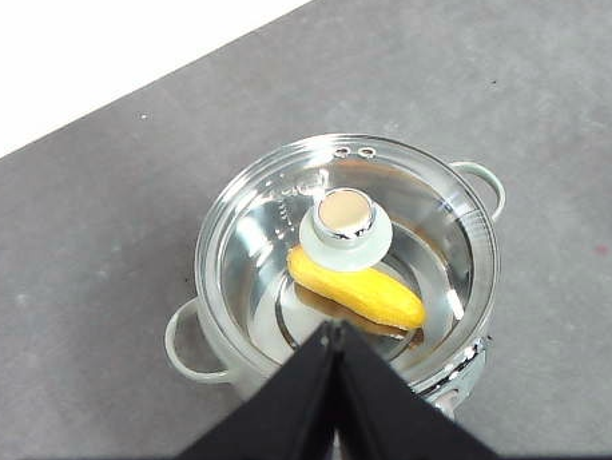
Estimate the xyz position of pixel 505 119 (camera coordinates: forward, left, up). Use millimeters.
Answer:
(731, -244, 135)

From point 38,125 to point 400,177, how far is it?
0.478m

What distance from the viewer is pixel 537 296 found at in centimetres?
60.1

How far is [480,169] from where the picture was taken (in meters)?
0.540

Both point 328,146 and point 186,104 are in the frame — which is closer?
point 328,146

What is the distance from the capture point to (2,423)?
1.903 ft

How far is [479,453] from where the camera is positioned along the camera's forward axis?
0.076 meters

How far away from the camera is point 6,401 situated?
0.591 m

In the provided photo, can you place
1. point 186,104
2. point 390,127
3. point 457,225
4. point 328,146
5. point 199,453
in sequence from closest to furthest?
point 199,453, point 457,225, point 328,146, point 390,127, point 186,104

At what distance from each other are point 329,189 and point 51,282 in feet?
1.074

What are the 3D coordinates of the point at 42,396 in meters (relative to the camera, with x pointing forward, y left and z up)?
(0.591, 0.248, -0.157)

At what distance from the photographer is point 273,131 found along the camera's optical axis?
74.9cm

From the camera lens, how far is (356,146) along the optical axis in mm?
536

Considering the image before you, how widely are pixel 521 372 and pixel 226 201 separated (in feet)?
1.030

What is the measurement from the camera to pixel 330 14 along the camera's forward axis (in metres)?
0.863

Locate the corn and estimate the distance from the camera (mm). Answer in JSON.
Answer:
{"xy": [357, 289], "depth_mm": 519}

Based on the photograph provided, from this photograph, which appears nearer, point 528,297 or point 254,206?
point 254,206

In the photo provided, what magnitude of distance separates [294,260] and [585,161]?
0.380m
